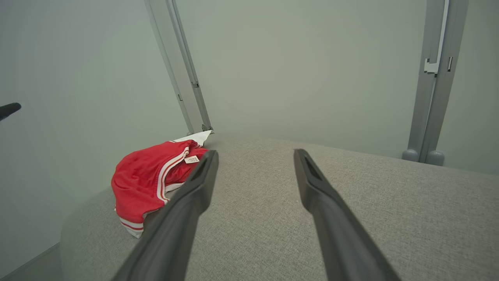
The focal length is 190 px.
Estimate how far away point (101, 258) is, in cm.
26.4
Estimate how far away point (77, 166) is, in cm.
63.2
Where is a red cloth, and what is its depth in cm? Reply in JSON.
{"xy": [153, 168], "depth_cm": 34.9}
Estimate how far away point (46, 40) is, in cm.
55.6
